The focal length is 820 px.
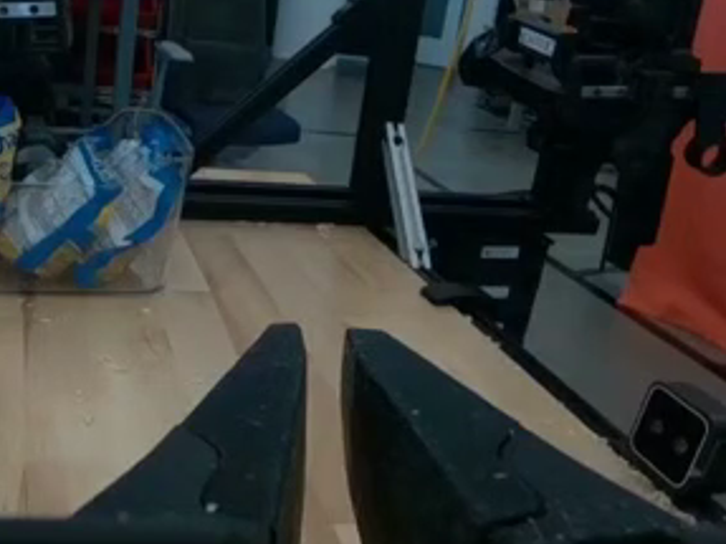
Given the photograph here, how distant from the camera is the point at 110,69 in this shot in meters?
3.148

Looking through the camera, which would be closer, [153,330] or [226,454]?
[226,454]

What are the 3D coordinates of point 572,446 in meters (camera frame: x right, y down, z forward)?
(0.121, 0.102, 0.509)

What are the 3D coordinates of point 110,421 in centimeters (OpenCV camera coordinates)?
(-13.9, 8.1, 43.8)

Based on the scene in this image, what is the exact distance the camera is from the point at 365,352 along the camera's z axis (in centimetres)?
9.7

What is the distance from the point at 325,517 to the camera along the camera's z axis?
40.0 centimetres

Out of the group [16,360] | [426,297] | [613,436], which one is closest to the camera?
[16,360]

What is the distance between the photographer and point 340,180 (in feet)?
9.494

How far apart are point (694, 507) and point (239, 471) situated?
0.454m

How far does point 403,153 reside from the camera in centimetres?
81.1

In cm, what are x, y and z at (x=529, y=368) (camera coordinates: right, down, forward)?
(11.5, 6.7, 60.1)

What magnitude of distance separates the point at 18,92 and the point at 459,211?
491mm

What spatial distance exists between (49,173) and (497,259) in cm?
51.4

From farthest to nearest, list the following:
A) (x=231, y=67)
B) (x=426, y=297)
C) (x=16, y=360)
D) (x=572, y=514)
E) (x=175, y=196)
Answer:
(x=231, y=67) → (x=426, y=297) → (x=175, y=196) → (x=16, y=360) → (x=572, y=514)

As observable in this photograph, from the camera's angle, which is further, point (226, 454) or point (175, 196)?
point (175, 196)

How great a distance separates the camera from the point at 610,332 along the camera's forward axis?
330.0 cm

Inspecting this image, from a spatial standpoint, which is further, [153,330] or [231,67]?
[231,67]

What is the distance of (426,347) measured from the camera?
60.2 centimetres

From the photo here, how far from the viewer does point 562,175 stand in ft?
3.079

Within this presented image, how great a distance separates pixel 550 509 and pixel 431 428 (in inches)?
0.63

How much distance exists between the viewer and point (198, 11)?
341.4cm

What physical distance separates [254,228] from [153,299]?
8.04 inches
